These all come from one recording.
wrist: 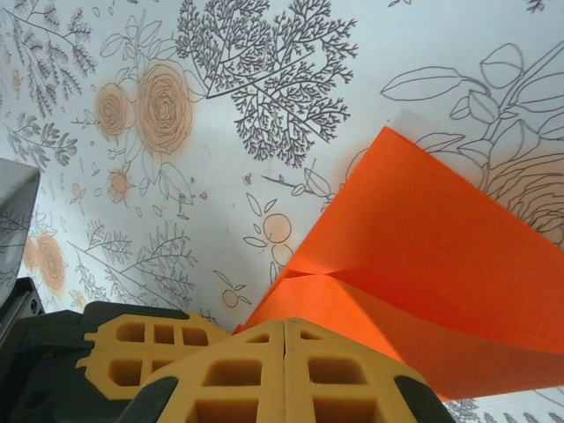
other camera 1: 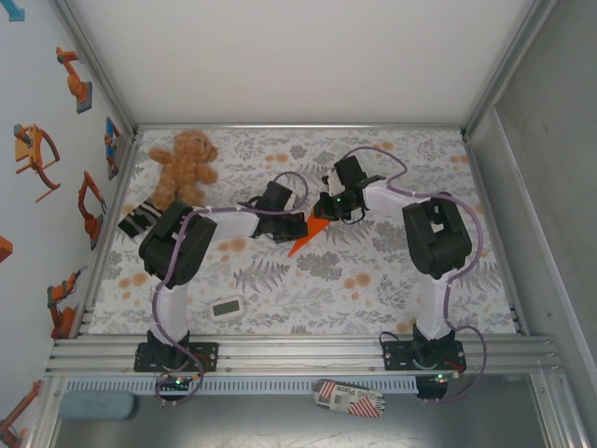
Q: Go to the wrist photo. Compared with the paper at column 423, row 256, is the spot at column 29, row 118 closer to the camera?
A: no
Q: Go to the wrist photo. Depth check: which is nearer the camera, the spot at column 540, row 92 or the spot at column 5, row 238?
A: spot at column 540, row 92
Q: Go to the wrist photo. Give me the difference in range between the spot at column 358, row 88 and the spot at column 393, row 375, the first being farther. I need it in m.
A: 0.039
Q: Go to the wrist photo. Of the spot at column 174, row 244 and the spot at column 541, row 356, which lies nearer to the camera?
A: spot at column 541, row 356
